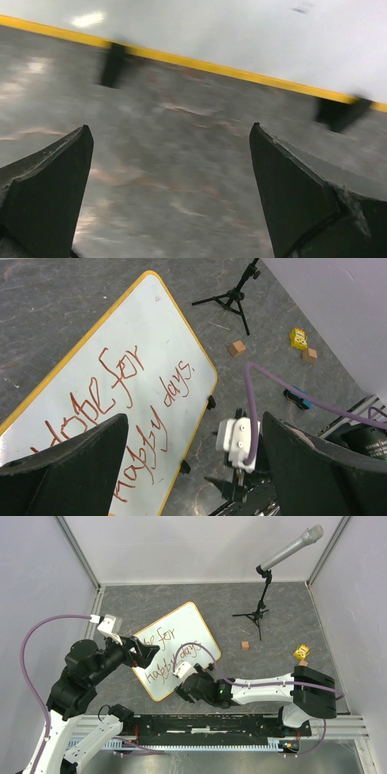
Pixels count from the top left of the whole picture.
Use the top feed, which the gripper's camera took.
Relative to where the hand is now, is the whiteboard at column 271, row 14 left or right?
right
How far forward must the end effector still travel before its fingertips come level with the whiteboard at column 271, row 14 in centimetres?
4.9
